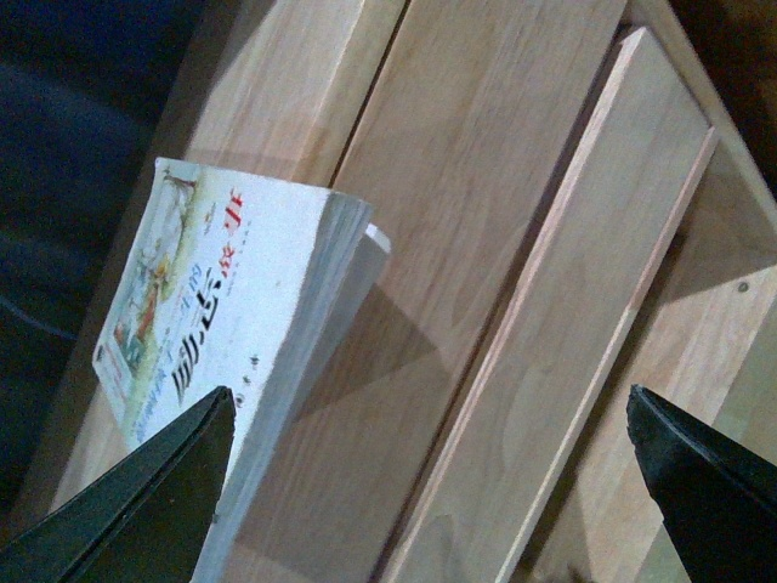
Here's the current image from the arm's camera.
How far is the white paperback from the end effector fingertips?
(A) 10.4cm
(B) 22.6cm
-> A
